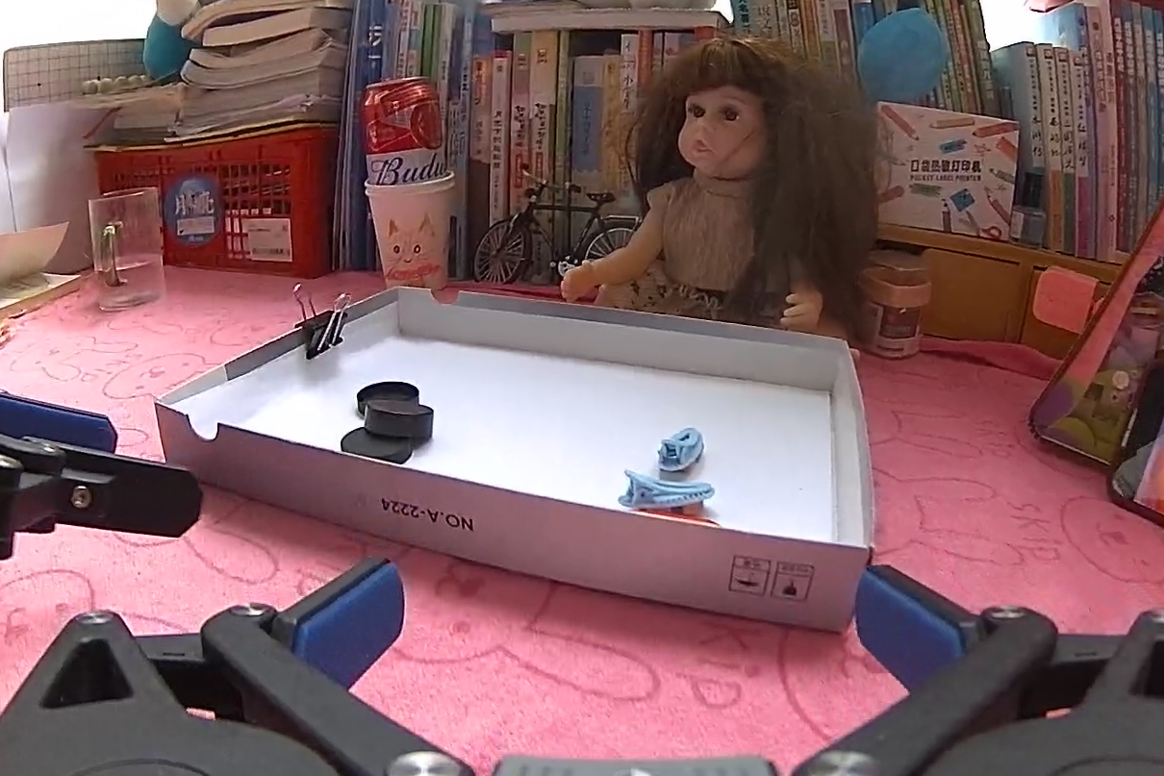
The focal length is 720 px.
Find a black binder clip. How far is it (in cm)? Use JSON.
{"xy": [320, 325], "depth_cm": 39.1}
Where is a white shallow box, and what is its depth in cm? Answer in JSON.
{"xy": [550, 399], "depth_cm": 39.2}
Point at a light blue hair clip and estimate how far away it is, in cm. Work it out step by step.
Pixel: (700, 494)
Edge pixels: (627, 489), (704, 500)
Size in the image = √((704 − 627)² + (500 − 489)²) = 78 px
Actual size ≈ 3.2 cm
Depth = focal length × actual size ÷ size in the image = 720 × 3.2 ÷ 78 = 29.5 cm
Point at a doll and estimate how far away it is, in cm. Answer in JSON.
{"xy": [748, 151], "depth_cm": 45.9}
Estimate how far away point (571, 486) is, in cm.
30.9
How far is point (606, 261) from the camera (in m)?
0.501
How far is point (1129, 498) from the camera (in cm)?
30.6
